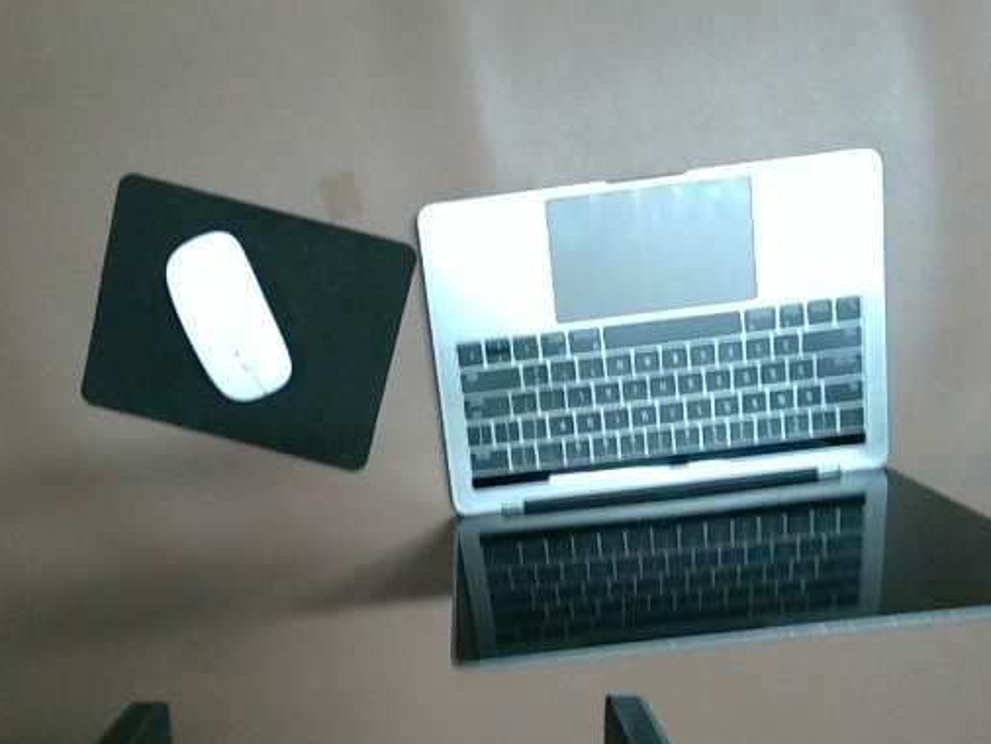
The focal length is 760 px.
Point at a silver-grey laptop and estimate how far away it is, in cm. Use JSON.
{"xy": [670, 335], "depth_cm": 51.0}
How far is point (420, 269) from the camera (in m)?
0.513
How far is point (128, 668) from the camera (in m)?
0.570
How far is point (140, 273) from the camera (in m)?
0.517
